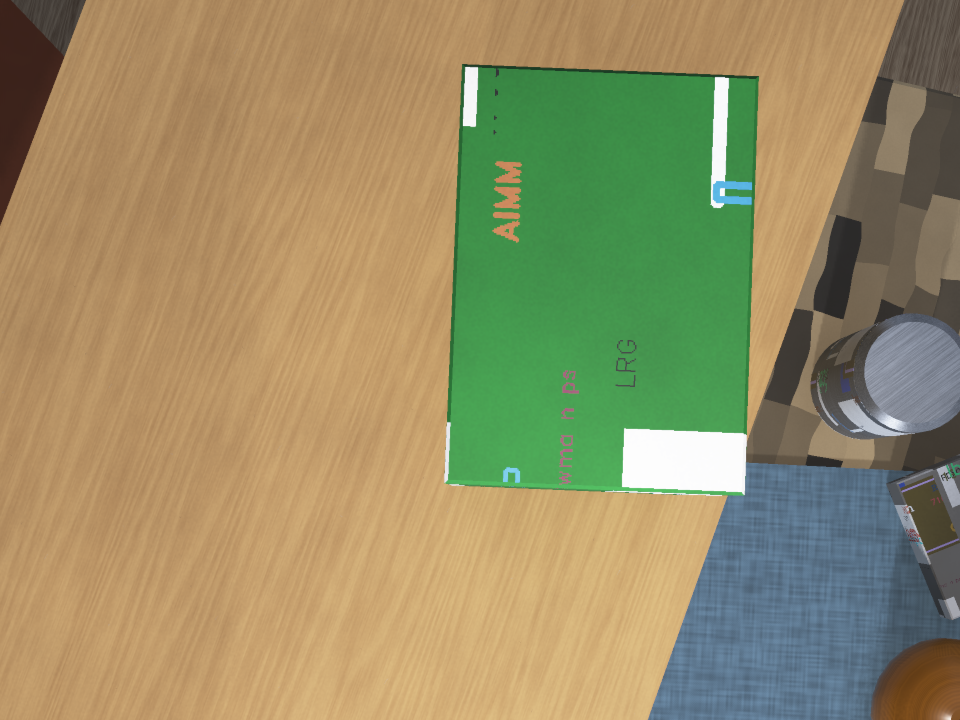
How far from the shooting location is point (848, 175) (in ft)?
3.608

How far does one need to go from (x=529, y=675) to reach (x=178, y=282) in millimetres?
154

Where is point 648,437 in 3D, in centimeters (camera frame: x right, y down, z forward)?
(3.6, 1.7, 46.9)

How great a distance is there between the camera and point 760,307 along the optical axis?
636mm

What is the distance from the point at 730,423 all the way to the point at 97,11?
26.7 cm

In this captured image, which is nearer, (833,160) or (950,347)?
(833,160)

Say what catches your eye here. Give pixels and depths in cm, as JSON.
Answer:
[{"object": "box", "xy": [602, 281], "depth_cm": 47.1}]

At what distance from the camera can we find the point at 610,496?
2.076ft

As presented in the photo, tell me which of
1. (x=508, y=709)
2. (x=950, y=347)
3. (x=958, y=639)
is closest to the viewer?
(x=508, y=709)

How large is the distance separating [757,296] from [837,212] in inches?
18.75

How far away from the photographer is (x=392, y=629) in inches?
24.82

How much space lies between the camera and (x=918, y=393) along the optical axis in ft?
3.146

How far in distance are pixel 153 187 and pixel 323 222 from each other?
0.051 metres

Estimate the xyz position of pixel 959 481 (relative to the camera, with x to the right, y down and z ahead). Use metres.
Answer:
(0.234, 0.059, 1.060)

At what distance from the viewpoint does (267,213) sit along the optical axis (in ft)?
2.092

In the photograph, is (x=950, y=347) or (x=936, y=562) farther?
(x=936, y=562)

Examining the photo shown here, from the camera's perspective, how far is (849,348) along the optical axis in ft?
3.260

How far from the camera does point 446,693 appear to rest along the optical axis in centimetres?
62.9
